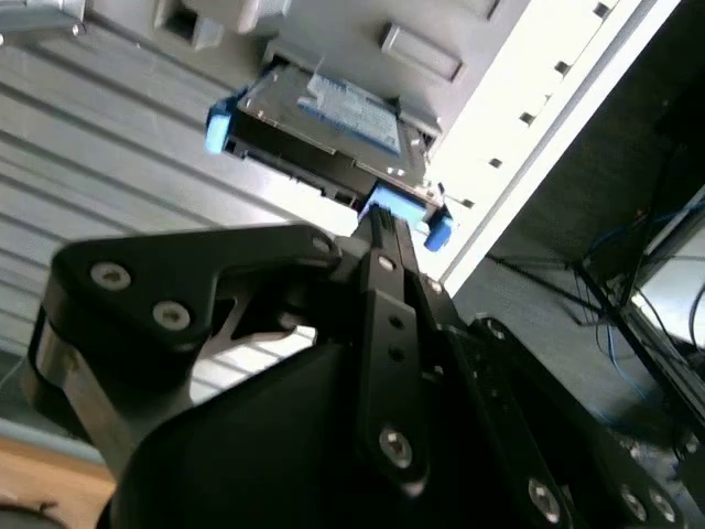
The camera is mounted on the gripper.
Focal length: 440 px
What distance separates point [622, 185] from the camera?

45.5 inches

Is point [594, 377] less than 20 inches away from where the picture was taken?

No

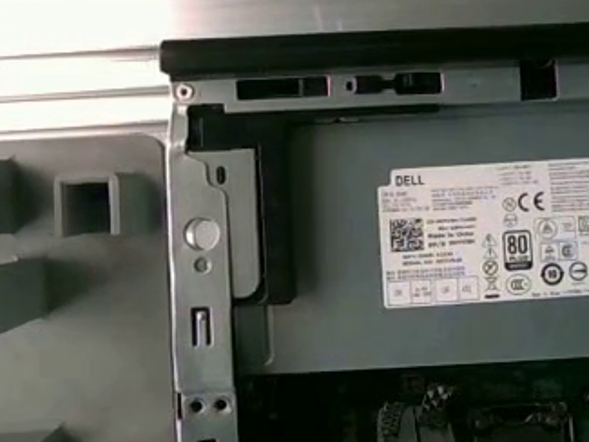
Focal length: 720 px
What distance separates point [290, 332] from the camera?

8.7 inches

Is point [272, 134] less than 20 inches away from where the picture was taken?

Yes

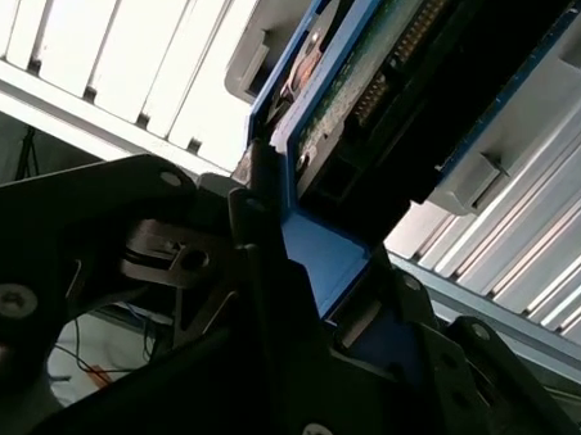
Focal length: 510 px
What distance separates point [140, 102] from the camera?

13.8 inches

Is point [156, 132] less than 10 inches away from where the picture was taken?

No

